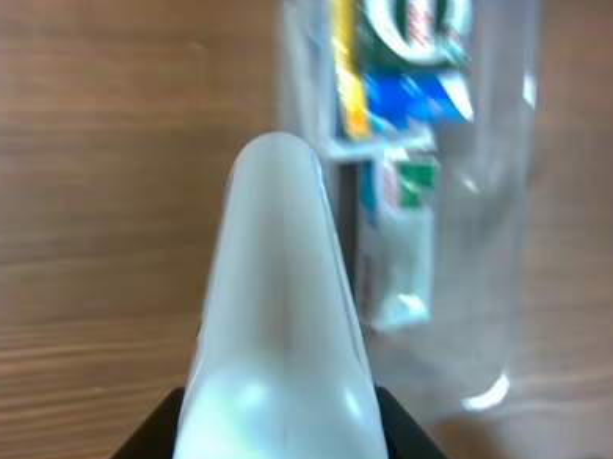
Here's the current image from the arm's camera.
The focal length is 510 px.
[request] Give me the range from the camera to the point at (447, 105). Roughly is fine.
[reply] Approx. 31 cm.
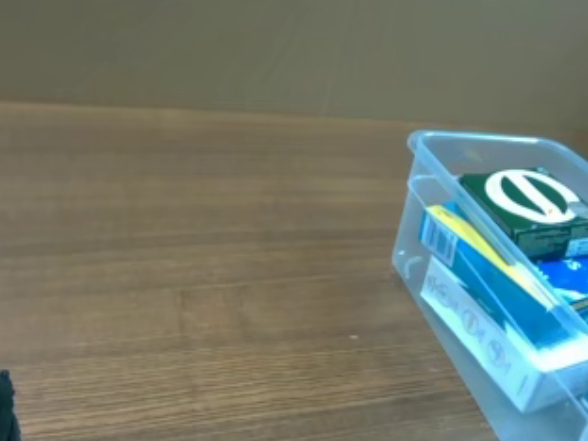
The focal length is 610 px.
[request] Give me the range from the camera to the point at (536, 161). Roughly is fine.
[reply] Approx. 44 cm.
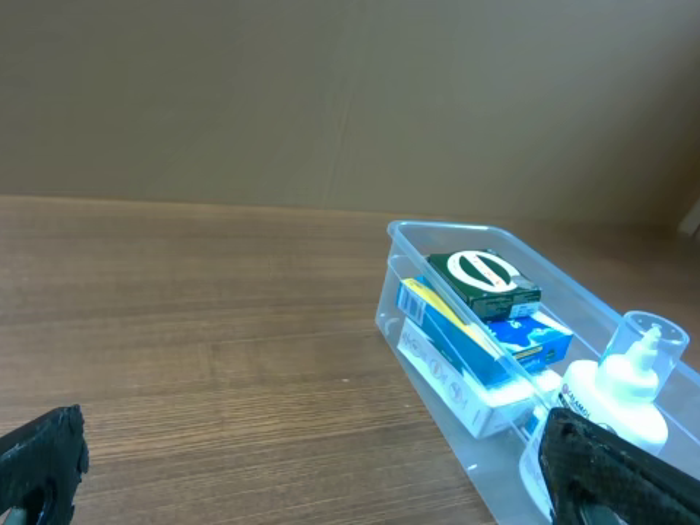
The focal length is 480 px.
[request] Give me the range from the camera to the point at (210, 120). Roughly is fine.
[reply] Approx. 55 cm.
